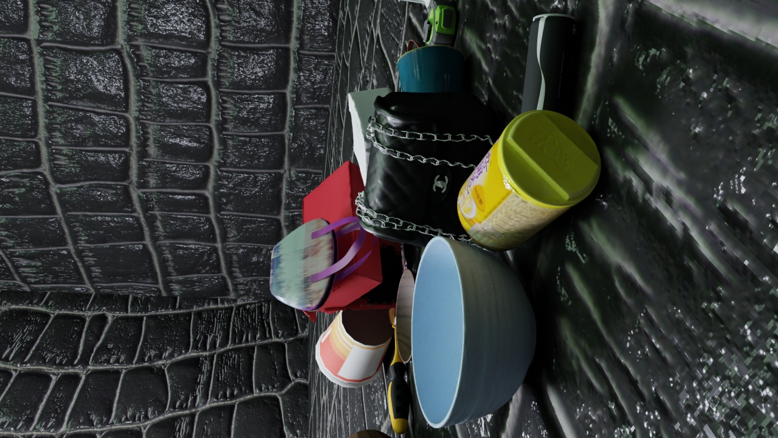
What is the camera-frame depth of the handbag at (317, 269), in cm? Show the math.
Edge pixels: (355, 217), (277, 299)
True size across the view: about 15.7 cm
Size in pixels = sqrt((355 - 277)^2 + (299 - 217)^2) = 113 px
Focal length: about 560 px
Depth = focal length * true size / size in pixels = 560 * 15.7 / 113 = 77.8 cm
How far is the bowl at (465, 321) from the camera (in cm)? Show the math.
Edge pixels: (443, 237), (443, 427)
True size across the view: about 15.4 cm
Size in pixels = 427 - 237 = 190 px
Depth = focal length * true size / size in pixels = 560 * 15.4 / 190 = 45.4 cm
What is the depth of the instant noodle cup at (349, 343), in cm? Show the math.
Edge pixels: (315, 344), (389, 344)
True size across the view: about 12.7 cm
Size in pixels = 389 - 315 = 74 px
Depth = focal length * true size / size in pixels = 560 * 12.7 / 74 = 96.1 cm
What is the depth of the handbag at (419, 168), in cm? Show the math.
Edge pixels: (424, 93), (424, 246)
True size across the view: about 14.9 cm
Size in pixels = 246 - 93 = 153 px
Depth = focal length * true size / size in pixels = 560 * 14.9 / 153 = 54.5 cm
